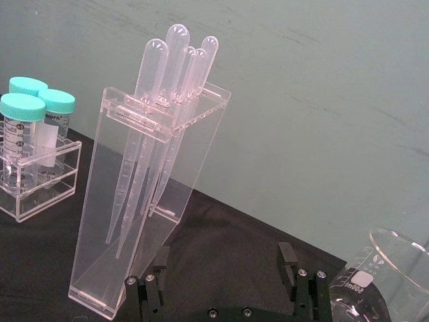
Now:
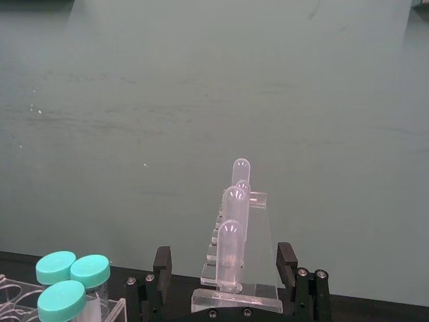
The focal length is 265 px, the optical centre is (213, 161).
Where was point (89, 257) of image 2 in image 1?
[58, 91]
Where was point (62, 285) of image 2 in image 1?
[26, 96]
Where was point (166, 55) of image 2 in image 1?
out of view
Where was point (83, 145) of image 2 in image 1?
[96, 33]
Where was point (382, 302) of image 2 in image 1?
[304, 242]
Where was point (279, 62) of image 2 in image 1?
[312, 9]
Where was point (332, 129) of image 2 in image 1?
[335, 98]
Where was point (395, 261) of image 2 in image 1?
[342, 240]
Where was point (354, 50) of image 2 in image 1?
[391, 22]
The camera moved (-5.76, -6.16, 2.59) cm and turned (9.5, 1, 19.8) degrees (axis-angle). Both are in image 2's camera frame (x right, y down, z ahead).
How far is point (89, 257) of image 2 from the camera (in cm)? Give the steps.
In image 1: (58, 91)
Lens distortion: small
Corrected for the turn = (58, 91) rotated by (-9.5, -1, -19.8) degrees = (47, 192)
Disparity in y = 192 - 257 = -65 px
Pixels from centre = 192 - 161 = 31 px
Depth = (focal length * move down - pixels from centre * move ahead) / disparity = (265 * (-6.16) - 31 * 2.59) / (-65) = (-1632.4 - 80.29) / (-65) = -1712.69 / (-65) = 26.3 cm
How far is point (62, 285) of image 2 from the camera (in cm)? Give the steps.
In image 1: (26, 96)
Lens distortion: small
Corrected for the turn = (26, 96) rotated by (-9.5, -1, -19.8) degrees = (17, 207)
Disparity in y = 207 - 285 = -78 px
Pixels from centre = 207 - 161 = 46 px
Depth = (focal length * move down - pixels from centre * move ahead) / disparity = (265 * (-6.16) - 46 * 2.59) / (-78) = (-1632.4 - 119.14) / (-78) = -1751.54 / (-78) = 22.5 cm
